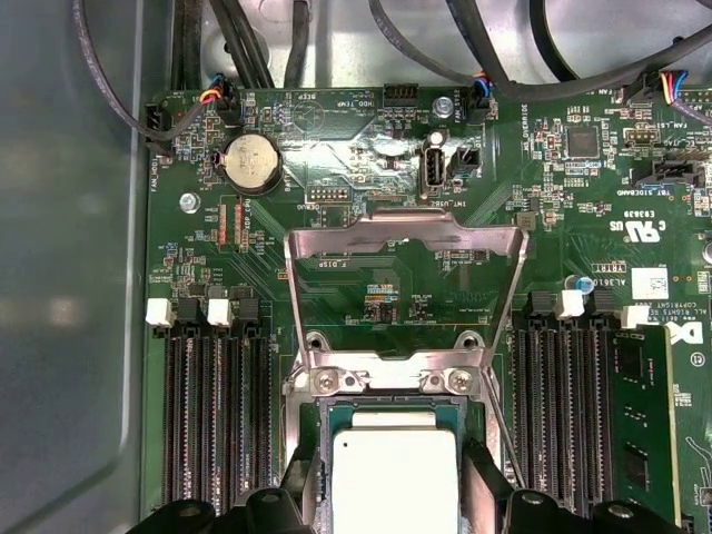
Identify whichever of the point at (82, 39) and the point at (215, 496) lies farther from the camera. Answer: the point at (215, 496)
Which one's nearer, the point at (645, 450) or the point at (180, 295)? Answer: the point at (645, 450)
From the camera, how far is the point at (583, 106) in cm? Answer: ~16.4 centimeters
Find the depth of the point at (329, 177). Answer in cm. Answer: ~16.3 centimeters
